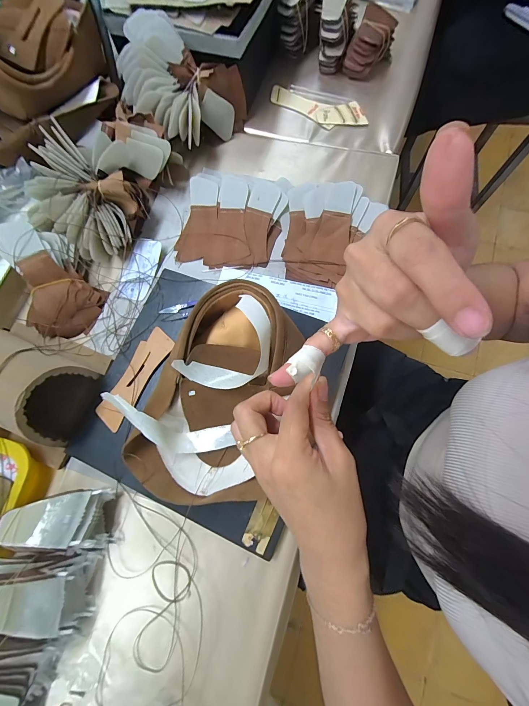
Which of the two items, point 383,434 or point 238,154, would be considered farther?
point 238,154

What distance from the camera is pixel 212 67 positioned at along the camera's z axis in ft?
1.519

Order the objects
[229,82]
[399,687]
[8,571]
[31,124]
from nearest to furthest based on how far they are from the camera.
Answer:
[399,687], [8,571], [31,124], [229,82]

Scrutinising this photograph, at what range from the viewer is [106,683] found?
1.104 feet

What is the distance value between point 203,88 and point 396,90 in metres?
0.358

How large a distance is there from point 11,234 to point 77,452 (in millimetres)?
314

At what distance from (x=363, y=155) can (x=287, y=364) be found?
501 mm

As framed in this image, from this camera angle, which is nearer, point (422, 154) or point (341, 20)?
point (341, 20)

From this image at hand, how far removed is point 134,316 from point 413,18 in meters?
0.815

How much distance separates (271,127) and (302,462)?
2.000ft

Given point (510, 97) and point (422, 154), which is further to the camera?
point (422, 154)

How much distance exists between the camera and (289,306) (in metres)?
0.442

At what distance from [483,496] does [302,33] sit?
30.63 inches

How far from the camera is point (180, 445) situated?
14.21 inches

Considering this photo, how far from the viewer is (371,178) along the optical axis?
488 mm

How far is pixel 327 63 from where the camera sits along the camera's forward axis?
54.1 cm

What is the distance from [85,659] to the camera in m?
0.344

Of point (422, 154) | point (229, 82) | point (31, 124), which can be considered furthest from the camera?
point (422, 154)

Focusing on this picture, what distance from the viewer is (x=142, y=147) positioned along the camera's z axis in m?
0.449

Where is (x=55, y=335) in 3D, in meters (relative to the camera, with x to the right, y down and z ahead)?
(-0.320, -0.027, 0.441)

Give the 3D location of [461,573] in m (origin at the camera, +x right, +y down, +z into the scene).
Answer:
(0.129, 0.144, 0.189)

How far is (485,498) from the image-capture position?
0.203 m

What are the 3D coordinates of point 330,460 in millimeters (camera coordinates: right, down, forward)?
(44, 71, 191)
